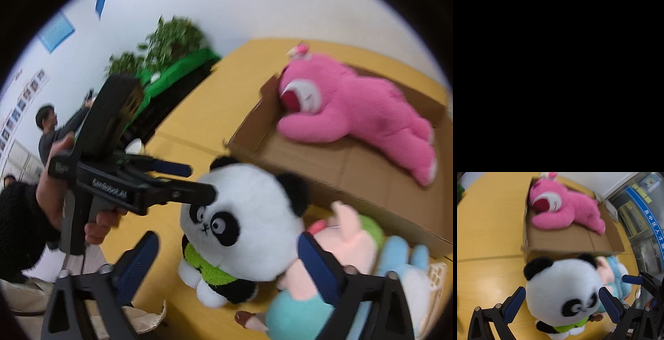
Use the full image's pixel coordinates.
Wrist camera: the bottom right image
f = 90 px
From where the picture was taken, the pink bear located at [563, 208] is about 0.258 m away.
Looking through the camera, the point at [552, 332] is about 0.132 m away.
With the panda located at [563, 292] set to zero depth, the open cardboard box located at [563, 243] sits at 0.171 m.
The point at [603, 208] sits 0.452 m from the camera.
Along the camera's viewing axis, the point at [589, 218] is 0.309 m out.
Looking through the camera, the point at [596, 323] is about 0.241 m away.
From the lens, the point at [521, 204] is about 0.275 m away.
The depth of the point at [567, 307] is 0.110 m.
